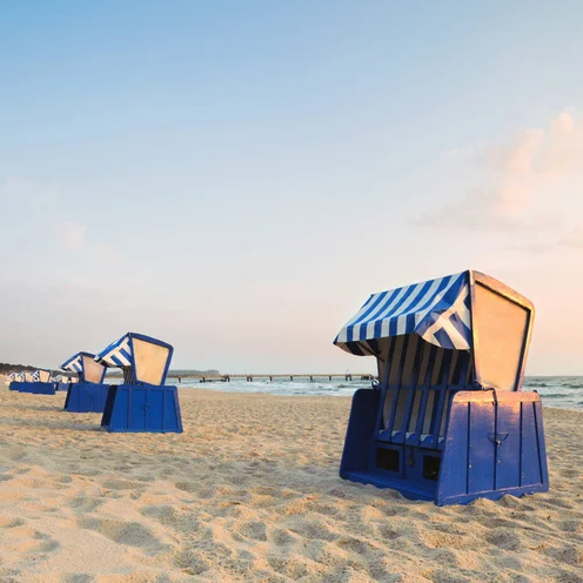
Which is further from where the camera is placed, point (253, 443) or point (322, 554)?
point (253, 443)

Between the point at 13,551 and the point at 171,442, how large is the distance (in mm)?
6220

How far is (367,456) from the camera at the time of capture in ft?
20.6

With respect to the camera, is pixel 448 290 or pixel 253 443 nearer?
pixel 448 290

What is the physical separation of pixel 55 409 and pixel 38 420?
419 cm

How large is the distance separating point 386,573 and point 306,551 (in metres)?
0.61

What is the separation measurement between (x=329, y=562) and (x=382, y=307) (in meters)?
2.97

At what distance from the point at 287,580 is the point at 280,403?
22.8m

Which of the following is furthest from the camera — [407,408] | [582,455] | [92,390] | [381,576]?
[92,390]

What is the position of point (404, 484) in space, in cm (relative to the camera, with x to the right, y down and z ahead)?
(114, 194, 554)

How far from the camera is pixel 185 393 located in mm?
39278

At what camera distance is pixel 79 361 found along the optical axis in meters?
22.4

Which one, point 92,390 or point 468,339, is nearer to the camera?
point 468,339

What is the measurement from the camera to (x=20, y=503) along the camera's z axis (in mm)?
4594

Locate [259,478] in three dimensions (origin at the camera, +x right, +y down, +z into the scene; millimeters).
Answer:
(-353, 2076, 6178)

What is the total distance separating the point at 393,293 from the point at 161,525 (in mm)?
3318

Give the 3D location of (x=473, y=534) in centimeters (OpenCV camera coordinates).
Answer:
(137, 183, 415)

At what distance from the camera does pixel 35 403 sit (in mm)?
19395

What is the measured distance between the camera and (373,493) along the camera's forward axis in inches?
217

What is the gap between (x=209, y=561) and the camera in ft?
11.2

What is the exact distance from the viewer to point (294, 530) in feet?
14.0

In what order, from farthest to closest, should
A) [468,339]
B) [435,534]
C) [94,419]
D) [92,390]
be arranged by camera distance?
1. [92,390]
2. [94,419]
3. [468,339]
4. [435,534]

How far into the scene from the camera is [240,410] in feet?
63.2
